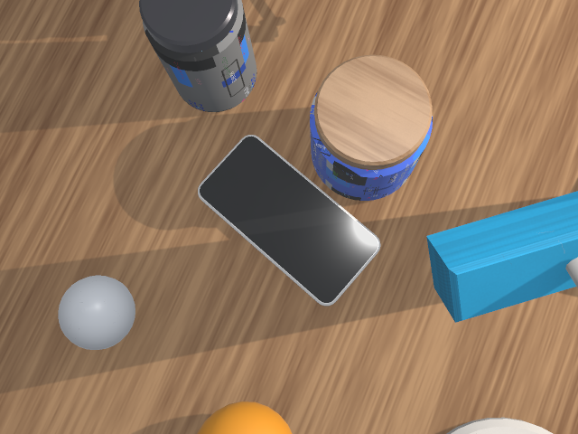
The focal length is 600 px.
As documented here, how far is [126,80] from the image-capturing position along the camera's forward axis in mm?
534

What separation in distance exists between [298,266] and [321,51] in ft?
0.63

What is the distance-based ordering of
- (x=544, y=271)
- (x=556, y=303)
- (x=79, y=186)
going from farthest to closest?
(x=79, y=186) > (x=556, y=303) > (x=544, y=271)

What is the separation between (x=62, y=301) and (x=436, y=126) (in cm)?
33.1

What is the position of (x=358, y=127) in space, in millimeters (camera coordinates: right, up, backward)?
(48, 61, -412)

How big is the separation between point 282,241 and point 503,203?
184 mm

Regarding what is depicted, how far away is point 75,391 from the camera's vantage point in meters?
0.48

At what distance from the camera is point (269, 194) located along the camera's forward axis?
0.50 metres

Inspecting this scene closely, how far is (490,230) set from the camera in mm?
215

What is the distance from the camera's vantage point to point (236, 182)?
50.2 centimetres

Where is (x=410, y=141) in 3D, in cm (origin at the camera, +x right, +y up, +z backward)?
(8.2, 5.1, -40.8)

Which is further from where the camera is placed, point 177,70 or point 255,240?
point 255,240

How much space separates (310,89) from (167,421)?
11.76 inches

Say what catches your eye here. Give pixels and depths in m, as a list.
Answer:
- phone (289,220): 0.493 m
- ball (97,312): 0.438 m
- jar (369,127): 0.412 m

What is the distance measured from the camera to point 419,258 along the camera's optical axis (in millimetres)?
490

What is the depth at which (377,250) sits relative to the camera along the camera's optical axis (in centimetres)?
48.5

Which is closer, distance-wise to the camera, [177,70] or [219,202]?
[177,70]

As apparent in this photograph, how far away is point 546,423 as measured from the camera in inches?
18.11
